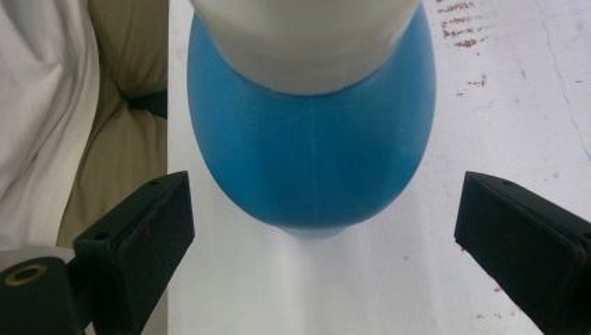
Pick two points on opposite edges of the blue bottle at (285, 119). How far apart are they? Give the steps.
Physical size ≈ 4.6 cm
Endpoints: (193, 123), (432, 115)
Size in the image = sqrt((432 - 193)^2 + (123 - 115)^2) = 239 px
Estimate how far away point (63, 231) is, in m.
0.33
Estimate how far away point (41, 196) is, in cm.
32.3
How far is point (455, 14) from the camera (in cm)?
24.1
